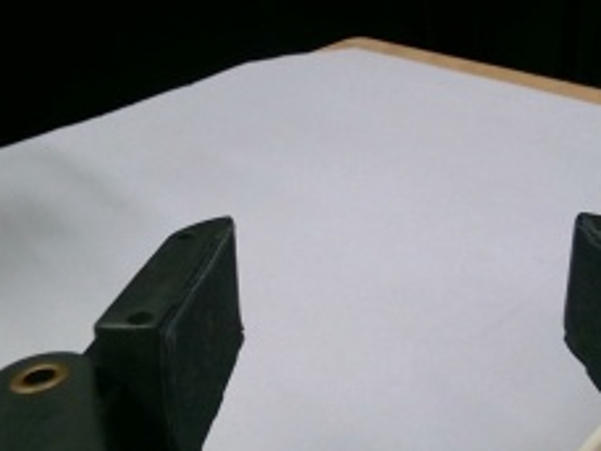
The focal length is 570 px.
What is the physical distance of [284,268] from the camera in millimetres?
336

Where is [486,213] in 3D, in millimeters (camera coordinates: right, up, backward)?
(118, 7, -350)

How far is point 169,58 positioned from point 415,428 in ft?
3.814

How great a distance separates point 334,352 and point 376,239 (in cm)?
9.2

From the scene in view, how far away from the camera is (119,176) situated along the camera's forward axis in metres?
0.466

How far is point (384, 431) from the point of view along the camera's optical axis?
0.235 m

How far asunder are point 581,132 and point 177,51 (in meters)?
1.014

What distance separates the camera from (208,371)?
3.21 inches

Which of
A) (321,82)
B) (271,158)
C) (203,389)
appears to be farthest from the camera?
(321,82)

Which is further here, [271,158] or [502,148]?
[271,158]

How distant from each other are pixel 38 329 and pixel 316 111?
0.297 meters

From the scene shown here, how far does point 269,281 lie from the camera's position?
0.328 meters

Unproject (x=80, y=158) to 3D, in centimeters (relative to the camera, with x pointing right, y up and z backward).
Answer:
(-18.6, 5.7, -50.4)

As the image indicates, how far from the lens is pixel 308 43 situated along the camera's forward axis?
56.69 inches

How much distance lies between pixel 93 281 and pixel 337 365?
0.168m

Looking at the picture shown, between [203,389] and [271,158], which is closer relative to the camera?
[203,389]

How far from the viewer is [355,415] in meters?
0.244

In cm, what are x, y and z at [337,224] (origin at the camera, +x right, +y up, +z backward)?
(2.4, 0.1, -36.6)

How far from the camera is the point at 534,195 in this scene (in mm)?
357

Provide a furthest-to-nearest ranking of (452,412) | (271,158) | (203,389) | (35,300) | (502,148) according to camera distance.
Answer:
(271,158), (502,148), (35,300), (452,412), (203,389)

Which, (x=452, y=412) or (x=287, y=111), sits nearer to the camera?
(x=452, y=412)

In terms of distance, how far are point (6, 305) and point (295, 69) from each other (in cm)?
39.2

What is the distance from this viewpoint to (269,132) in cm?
49.8
